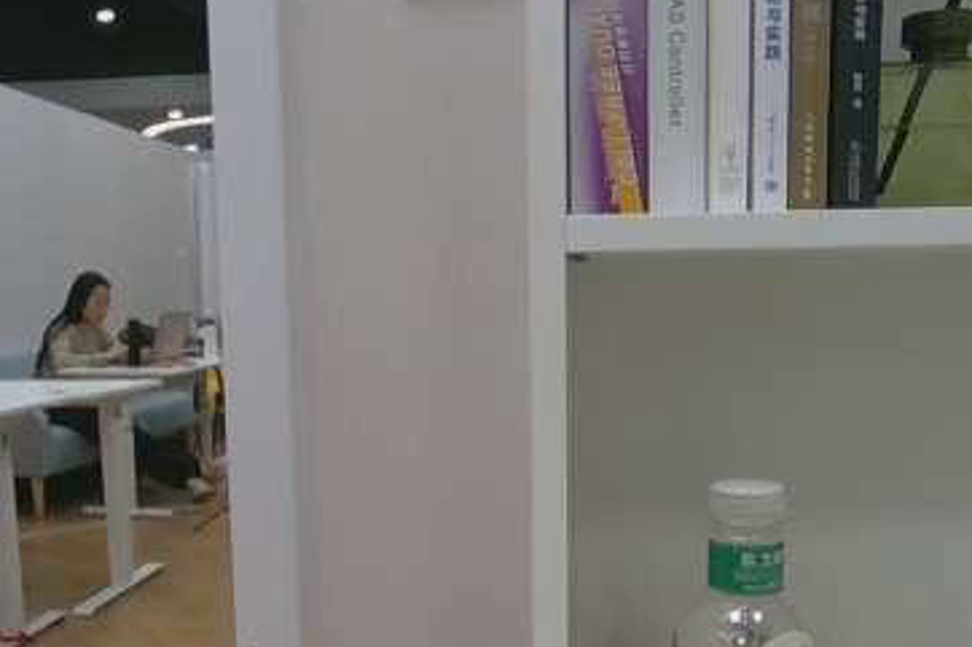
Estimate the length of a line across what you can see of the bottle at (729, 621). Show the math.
True size: about 6.0 cm
Edges: (683, 621), (798, 621)
Apparent size = 798 - 683 = 115 px
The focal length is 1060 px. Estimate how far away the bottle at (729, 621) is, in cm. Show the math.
Depth = focal length * true size / apparent size = 1060 * 6.0 / 115 = 55.3 cm
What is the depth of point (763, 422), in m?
0.759
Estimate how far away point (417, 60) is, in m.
0.762
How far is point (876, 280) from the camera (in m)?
0.734
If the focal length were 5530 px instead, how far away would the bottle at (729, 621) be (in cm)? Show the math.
Depth = focal length * true size / apparent size = 5530 * 6.0 / 115 = 288.5 cm
